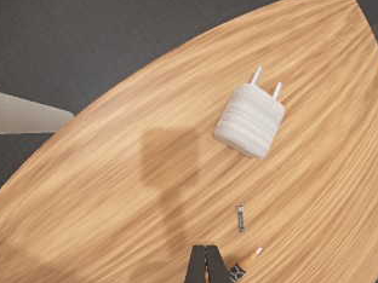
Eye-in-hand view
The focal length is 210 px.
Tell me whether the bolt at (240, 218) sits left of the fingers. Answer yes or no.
no
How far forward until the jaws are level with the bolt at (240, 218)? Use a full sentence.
The bolt at (240, 218) lies ahead of the gripper tips, along the gripper axis, by 12 millimetres.
